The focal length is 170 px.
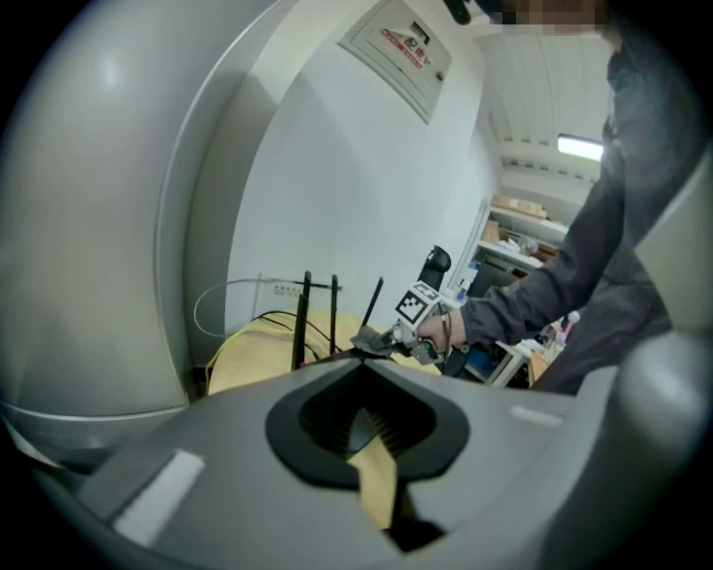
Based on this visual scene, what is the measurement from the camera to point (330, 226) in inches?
20.63

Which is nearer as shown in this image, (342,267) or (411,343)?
(411,343)

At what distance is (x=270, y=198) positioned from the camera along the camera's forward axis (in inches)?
15.48

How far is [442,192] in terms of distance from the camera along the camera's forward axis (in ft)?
2.378

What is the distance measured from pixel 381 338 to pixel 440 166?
31.66 inches

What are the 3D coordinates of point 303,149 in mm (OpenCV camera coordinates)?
(-151, -368, 374)

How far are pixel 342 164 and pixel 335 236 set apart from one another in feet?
0.761

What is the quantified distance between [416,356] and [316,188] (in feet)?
1.681

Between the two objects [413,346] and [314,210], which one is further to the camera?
[314,210]

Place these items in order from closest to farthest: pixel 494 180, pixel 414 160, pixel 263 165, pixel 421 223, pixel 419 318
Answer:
pixel 419 318 → pixel 263 165 → pixel 414 160 → pixel 421 223 → pixel 494 180

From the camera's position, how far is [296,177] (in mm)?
403

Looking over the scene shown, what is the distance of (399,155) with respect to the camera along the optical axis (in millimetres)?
522

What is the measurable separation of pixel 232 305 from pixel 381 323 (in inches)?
28.19

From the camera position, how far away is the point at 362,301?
0.757 meters

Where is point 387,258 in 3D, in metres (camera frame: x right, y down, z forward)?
(0.124, -0.112, 0.724)

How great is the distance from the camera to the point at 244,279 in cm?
44.7

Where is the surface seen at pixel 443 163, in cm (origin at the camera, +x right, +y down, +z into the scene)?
(40.4, -57.7, 64.5)

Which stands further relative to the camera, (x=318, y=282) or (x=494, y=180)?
(x=494, y=180)

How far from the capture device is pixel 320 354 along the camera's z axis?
0.381m

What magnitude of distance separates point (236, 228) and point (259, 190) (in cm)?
11.7

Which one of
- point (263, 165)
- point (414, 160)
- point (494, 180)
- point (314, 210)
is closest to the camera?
point (263, 165)

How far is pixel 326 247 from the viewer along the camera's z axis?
0.552 meters

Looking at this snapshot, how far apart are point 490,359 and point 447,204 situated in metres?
1.931
